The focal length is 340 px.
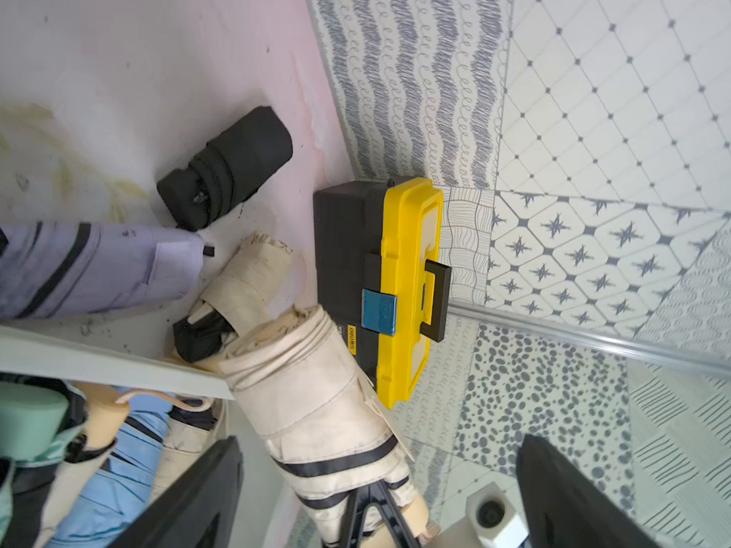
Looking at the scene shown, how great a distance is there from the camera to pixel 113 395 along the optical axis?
216 millimetres

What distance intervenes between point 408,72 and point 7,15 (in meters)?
0.431

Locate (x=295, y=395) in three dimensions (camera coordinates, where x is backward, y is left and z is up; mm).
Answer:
(-167, 33, -55)

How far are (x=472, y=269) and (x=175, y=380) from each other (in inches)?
28.04

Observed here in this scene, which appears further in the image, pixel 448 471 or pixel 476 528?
pixel 448 471

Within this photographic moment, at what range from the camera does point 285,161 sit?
406 millimetres

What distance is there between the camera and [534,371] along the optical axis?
0.808 metres

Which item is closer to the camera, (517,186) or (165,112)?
(165,112)

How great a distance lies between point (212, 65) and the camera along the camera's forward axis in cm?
34.5

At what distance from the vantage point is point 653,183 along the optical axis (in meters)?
0.485

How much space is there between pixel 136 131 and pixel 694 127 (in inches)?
25.00

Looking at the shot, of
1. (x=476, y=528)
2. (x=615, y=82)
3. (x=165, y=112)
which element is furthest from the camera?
(x=615, y=82)

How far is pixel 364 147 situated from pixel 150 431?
20.91 inches

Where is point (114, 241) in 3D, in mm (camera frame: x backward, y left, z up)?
(-255, 183, 23)

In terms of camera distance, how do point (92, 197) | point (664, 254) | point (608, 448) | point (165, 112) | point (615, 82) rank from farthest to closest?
point (608, 448) → point (664, 254) → point (615, 82) → point (165, 112) → point (92, 197)

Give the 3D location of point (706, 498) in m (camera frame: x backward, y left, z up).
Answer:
(-0.603, -0.632, -0.388)

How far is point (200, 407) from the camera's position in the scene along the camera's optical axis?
10.30 inches

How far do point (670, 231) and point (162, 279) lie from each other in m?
0.718

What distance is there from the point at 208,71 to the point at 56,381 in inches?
11.45

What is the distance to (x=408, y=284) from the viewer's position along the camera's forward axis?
509 mm

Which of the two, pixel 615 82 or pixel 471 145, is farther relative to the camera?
pixel 471 145

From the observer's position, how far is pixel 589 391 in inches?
29.65

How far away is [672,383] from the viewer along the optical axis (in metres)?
0.722
